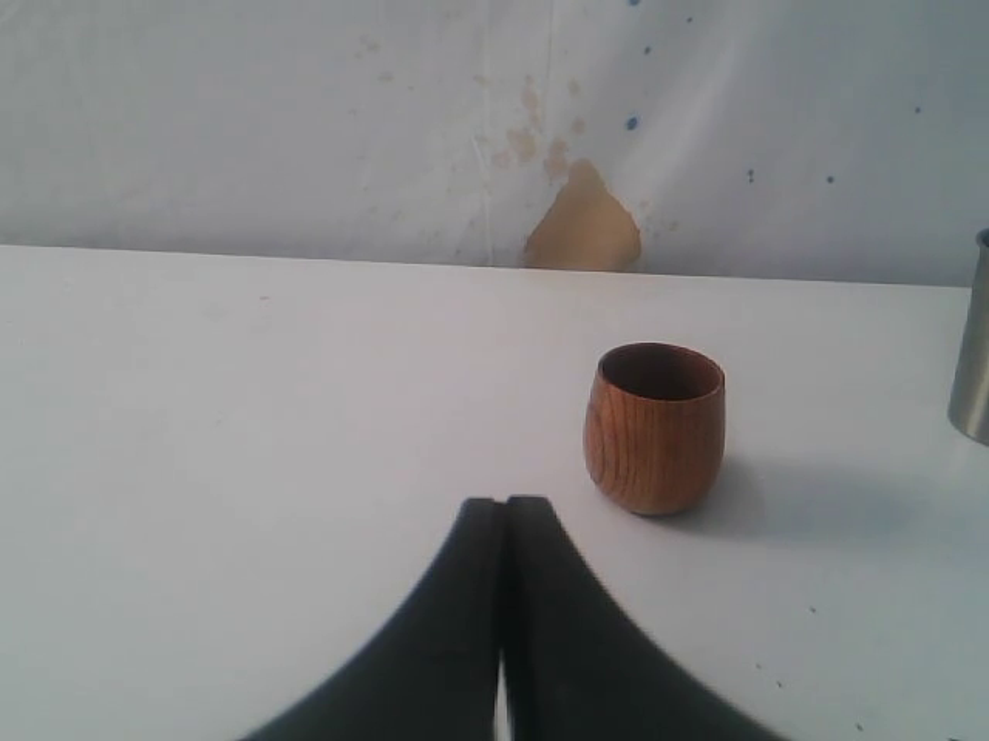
Prompt: Find the true width of the wooden cup. Use cm. Round it. Answer in JSON.
Response: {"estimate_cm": 7}

